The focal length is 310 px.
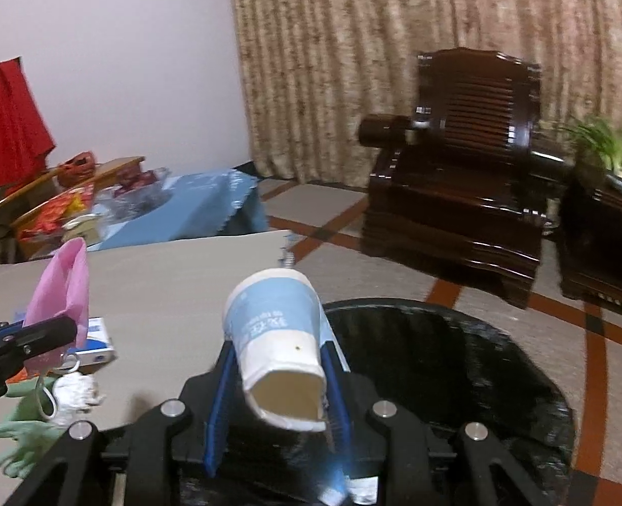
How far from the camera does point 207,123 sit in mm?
2210

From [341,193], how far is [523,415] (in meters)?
2.052

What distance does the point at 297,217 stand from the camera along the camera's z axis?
1.888 metres

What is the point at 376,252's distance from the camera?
1.421m

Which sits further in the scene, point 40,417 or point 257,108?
point 257,108

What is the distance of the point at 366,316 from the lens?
0.352m

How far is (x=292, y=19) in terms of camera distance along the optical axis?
1815 millimetres

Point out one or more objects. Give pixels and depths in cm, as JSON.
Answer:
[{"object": "bin", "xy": [506, 364], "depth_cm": 25.5}, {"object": "paper cup", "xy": [278, 336], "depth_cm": 10.0}]

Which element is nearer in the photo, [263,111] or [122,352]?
[122,352]

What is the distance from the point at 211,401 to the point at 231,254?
484 millimetres

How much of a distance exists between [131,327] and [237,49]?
262.8 cm

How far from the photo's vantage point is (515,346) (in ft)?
0.833

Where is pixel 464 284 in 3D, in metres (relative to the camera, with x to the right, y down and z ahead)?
(0.639, 0.120, 1.174)

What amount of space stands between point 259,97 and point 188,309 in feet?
7.830

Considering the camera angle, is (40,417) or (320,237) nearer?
(40,417)

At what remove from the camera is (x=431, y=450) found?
6.4 centimetres

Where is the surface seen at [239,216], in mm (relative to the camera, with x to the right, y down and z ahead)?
(-259, -137, 1115)

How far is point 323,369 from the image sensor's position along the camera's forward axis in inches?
3.99
